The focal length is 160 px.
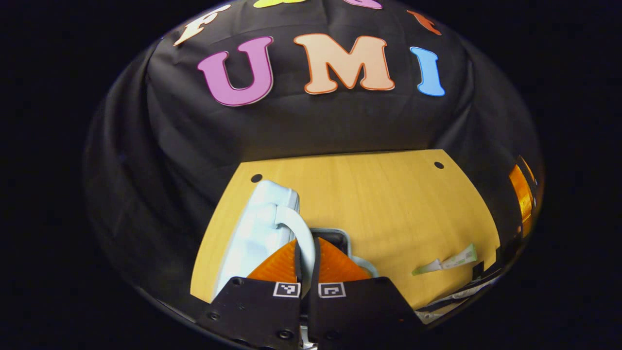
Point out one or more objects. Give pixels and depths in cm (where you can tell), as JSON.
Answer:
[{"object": "table", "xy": [388, 204], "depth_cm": 45.8}, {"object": "case lid", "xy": [258, 228]}]

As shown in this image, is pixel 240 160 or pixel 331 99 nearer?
pixel 331 99

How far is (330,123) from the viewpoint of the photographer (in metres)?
0.558

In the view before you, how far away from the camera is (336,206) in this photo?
19.14 inches

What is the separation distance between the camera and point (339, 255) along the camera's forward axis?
0.107 metres

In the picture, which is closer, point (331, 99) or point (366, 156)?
point (331, 99)

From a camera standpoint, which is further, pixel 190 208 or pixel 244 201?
pixel 190 208

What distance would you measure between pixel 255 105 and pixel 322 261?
583 millimetres

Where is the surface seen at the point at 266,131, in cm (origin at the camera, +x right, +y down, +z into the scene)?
(-18.1, -22.0, 58.7)

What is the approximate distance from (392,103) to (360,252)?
59.0 cm

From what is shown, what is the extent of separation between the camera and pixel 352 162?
63.2cm

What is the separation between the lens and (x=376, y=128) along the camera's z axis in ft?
1.846

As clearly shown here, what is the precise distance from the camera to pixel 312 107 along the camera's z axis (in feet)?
1.655

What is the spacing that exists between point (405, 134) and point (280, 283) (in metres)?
0.732

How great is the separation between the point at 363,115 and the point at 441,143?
1.629 ft

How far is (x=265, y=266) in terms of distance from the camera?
8.9 centimetres

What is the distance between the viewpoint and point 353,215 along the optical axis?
0.452m

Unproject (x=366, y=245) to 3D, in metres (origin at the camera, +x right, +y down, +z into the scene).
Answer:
(0.154, 0.207, 0.373)
